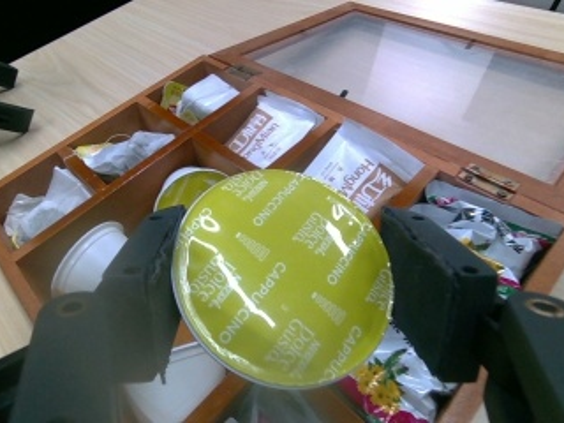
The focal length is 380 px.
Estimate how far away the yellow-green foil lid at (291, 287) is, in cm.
8.4
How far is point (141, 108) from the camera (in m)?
0.27
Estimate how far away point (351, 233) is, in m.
0.09
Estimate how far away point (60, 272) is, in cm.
19.2
